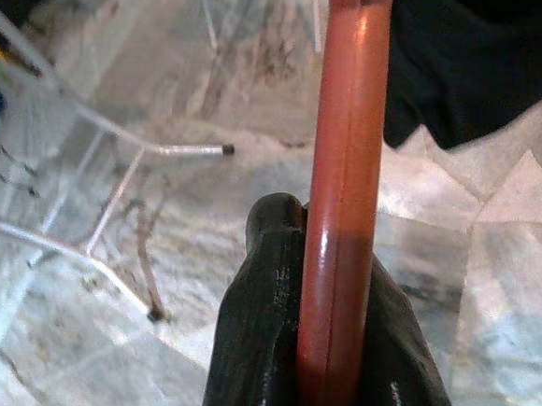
Report the depth value at point [457, 264]. [inches] Just the number.
Answer: 28.7
Report the depth value at point [428, 304]. [inches] Just the number.
Answer: 28.4
Report the depth value at point [275, 205]. [inches] Just the number.
Answer: 3.5
Report the depth value at point [181, 279]. [inches] Just the number.
Answer: 37.4
Report the depth value at point [465, 301]. [inches] Just the number.
Answer: 27.7
Report the depth value at point [234, 47]. [inches] Just the number.
Answer: 47.7
From where this photo was taken, how far away is point [235, 164]? [inches] Just the number.
Answer: 40.2
